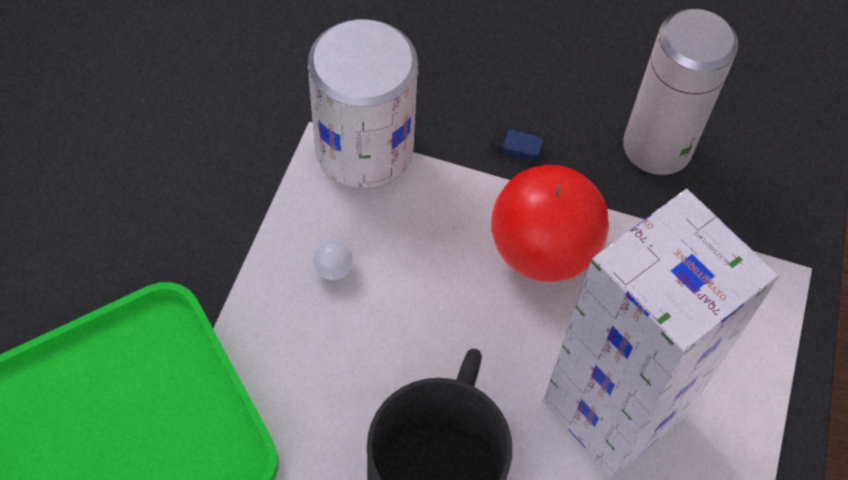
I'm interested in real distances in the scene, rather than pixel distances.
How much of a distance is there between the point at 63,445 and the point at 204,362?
104 millimetres

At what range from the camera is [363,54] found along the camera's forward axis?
764mm

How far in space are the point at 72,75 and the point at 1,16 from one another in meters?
0.087

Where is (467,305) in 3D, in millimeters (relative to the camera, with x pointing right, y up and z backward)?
(31, -46, -796)

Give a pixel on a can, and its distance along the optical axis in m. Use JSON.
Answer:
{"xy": [363, 102], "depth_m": 0.747}

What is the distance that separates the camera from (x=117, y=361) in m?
0.762

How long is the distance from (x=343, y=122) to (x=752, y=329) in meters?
0.320

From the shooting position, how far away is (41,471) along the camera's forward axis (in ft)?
2.372

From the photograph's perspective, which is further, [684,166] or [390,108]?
[684,166]

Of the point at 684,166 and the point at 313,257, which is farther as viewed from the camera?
the point at 684,166

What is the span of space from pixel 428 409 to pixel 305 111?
27.6cm

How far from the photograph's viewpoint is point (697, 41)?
0.751 meters

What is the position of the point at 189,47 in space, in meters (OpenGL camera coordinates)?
(-0.186, 0.153, -0.902)

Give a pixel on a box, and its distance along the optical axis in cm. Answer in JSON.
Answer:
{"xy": [653, 329], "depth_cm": 57.7}

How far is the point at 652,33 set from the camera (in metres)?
0.927

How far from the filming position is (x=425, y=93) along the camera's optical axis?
2.913 feet

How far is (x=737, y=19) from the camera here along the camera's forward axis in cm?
93.7

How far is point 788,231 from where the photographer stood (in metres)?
0.838

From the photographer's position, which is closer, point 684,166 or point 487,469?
point 487,469
